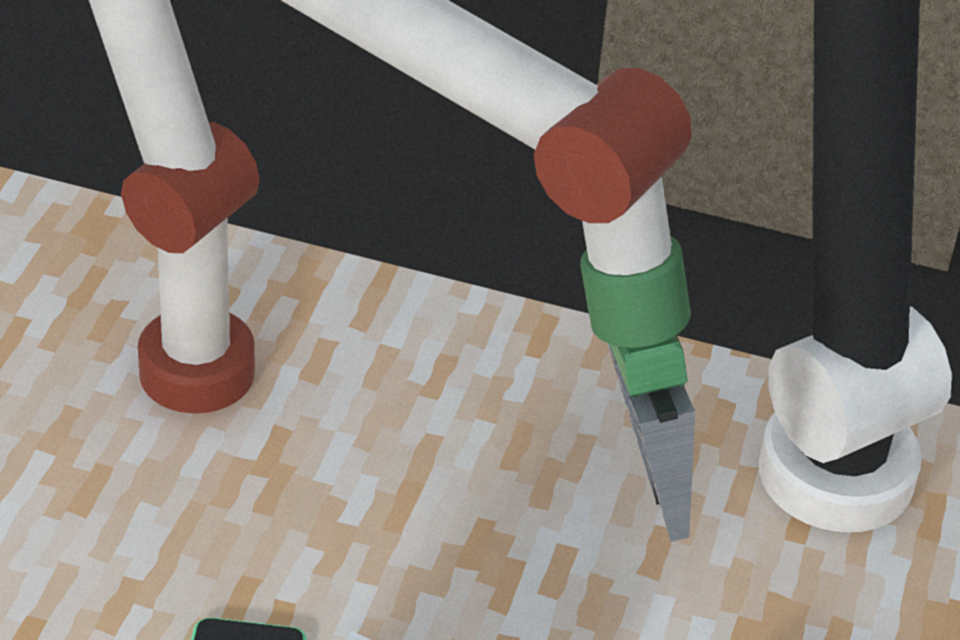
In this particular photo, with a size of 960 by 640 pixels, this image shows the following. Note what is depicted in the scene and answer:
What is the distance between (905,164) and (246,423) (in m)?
0.488

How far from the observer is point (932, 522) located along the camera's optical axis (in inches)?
59.80

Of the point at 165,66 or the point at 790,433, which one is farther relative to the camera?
the point at 790,433

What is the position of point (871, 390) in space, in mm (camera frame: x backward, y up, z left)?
(-1436, -45, -252)

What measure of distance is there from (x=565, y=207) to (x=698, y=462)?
0.370 metres

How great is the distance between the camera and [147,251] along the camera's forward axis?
1.672 meters

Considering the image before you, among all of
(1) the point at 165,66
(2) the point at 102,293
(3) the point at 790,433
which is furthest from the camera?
(2) the point at 102,293

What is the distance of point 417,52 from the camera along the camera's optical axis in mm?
1242

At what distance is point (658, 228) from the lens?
1.242 m

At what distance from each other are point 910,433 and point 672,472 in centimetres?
28.8

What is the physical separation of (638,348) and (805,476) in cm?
27.1

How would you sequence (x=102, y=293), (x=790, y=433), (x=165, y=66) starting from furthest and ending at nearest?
1. (x=102, y=293)
2. (x=790, y=433)
3. (x=165, y=66)

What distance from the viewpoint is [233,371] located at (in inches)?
60.52

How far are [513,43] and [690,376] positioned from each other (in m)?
0.440

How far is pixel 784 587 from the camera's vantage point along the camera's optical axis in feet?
4.817

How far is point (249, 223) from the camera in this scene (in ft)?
10.160

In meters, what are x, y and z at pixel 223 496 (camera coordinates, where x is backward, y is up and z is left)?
(-1.496, -0.118, 0.172)

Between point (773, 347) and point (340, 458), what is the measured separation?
5.020ft

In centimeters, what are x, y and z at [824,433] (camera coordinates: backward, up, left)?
(-145.5, -7.4, -22.5)

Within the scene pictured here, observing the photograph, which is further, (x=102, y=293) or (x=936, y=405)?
(x=102, y=293)

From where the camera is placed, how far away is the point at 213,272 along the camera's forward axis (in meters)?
1.487

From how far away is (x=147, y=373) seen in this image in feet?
5.053

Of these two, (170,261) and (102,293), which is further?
(102,293)
